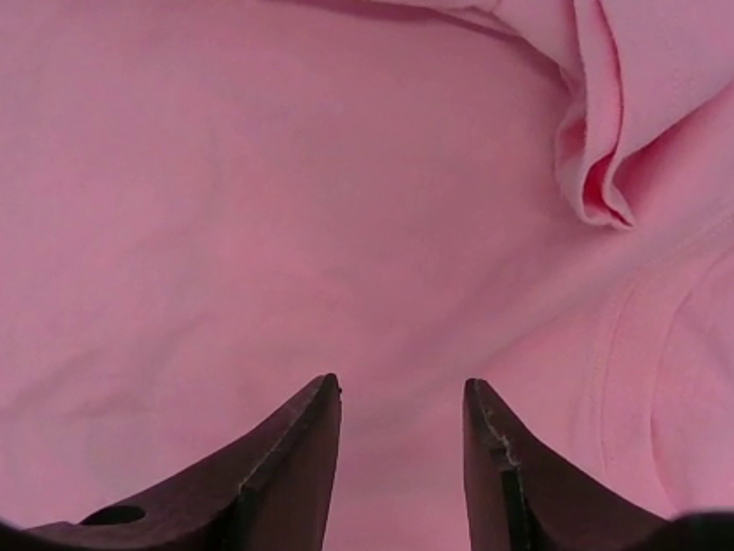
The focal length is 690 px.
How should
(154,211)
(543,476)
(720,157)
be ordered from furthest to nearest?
(154,211) > (720,157) > (543,476)

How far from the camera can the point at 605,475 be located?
0.236 metres

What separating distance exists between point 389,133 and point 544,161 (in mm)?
53

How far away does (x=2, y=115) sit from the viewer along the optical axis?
0.850 feet

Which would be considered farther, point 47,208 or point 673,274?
point 47,208

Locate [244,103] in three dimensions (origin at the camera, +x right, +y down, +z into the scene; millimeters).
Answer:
(-41, -59, 242)

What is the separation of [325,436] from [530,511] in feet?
0.215

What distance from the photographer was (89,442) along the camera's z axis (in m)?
0.271

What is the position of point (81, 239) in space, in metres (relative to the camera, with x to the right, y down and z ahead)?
(-0.104, -0.013, 0.260)

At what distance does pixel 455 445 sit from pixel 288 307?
3.11 inches

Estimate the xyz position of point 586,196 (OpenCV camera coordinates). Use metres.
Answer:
(0.063, -0.023, 0.193)

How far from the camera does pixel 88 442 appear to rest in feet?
0.888

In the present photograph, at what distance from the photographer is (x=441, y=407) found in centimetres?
24.5

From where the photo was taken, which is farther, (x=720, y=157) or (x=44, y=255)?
(x=44, y=255)

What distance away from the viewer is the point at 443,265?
0.780ft

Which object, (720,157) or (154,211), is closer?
(720,157)

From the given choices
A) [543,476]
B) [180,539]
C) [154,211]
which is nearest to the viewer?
[180,539]

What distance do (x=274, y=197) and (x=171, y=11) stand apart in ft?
0.231

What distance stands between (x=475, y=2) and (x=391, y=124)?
0.162ft

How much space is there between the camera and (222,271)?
252mm

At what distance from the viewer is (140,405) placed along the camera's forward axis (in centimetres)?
26.5

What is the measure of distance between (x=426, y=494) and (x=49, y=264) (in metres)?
0.164

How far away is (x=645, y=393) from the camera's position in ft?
0.744
